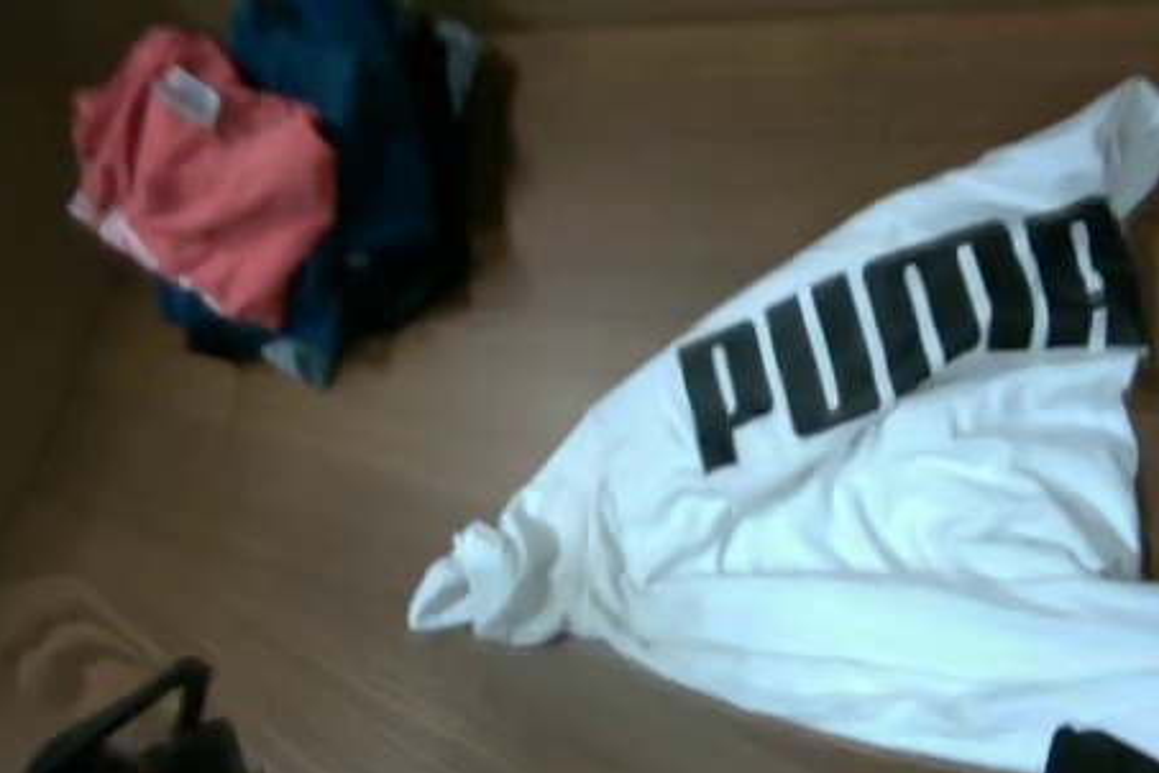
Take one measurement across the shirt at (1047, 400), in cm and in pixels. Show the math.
Actual size ≈ 35.7 cm
Edges: (949, 758), (1135, 81)
Apparent size = √((1135 − 949)² + (758 − 81)²) = 702 px
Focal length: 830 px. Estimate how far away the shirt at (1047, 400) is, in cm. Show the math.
Distance from the camera = focal length × actual size / apparent size = 830 × 35.7 / 702 = 42.2 cm
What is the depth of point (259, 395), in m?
0.680
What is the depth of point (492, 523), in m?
0.548
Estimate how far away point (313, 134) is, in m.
0.531
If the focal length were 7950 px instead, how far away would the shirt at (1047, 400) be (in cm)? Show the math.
Distance from the camera = focal length × actual size / apparent size = 7950 × 35.7 / 702 = 404.3 cm
